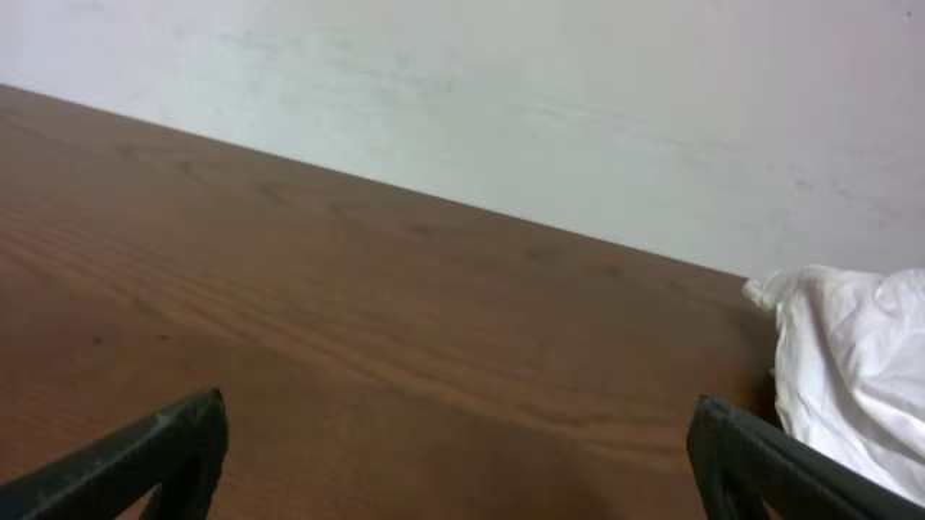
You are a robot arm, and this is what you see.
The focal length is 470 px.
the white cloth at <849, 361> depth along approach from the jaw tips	172 millimeters
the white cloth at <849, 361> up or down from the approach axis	Down
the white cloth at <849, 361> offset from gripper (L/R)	Right: 248 millimeters
